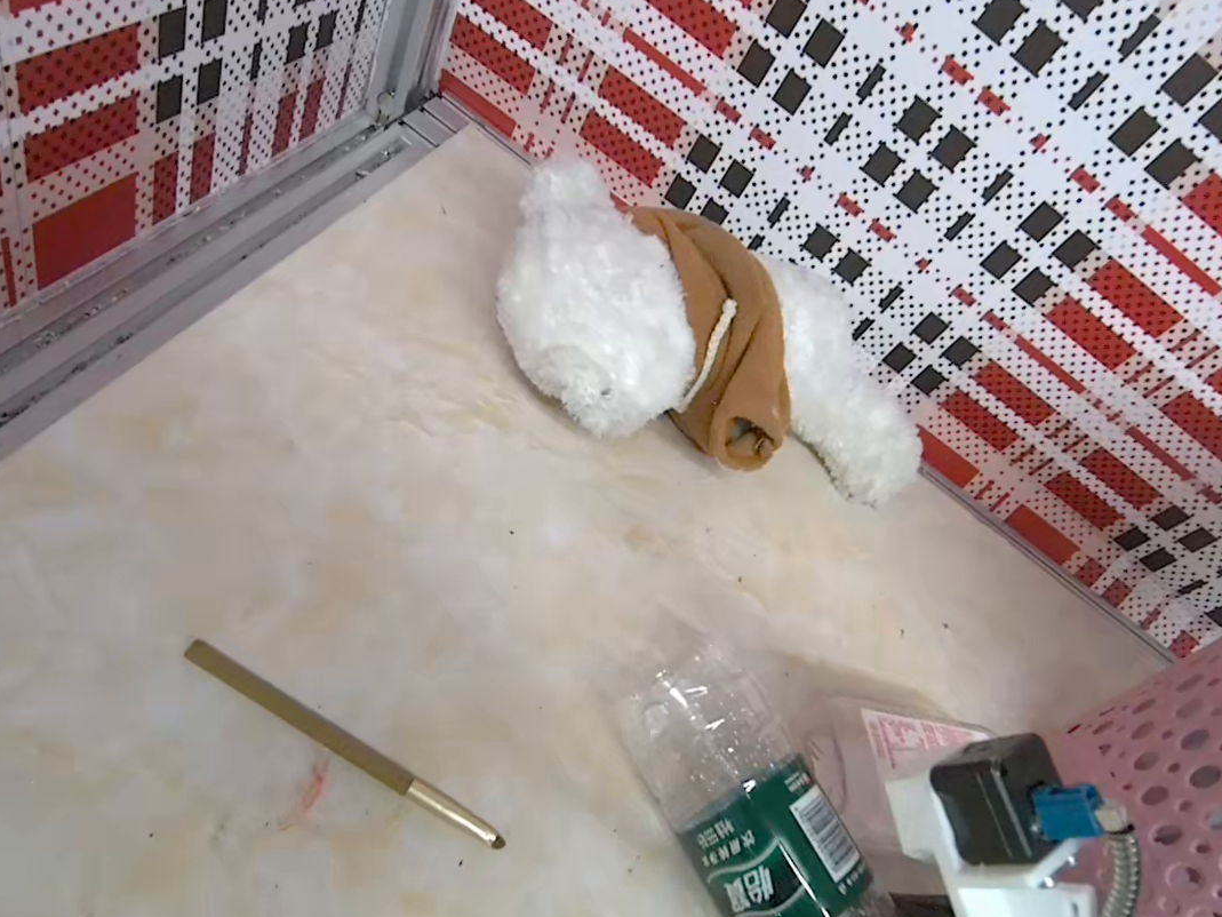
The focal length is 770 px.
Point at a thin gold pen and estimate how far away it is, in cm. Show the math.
Pixel: (340, 743)
Edge pixels: (189, 647), (504, 845)
Apparent span = √((504 − 189)² + (845 − 647)²) = 372 px
Physical span ≈ 14.5 cm
Depth = focal length × physical span ÷ apparent span = 770 × 14.5 ÷ 372 = 30.0 cm
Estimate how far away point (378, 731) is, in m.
0.319
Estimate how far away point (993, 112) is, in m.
0.499
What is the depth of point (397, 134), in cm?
54.7
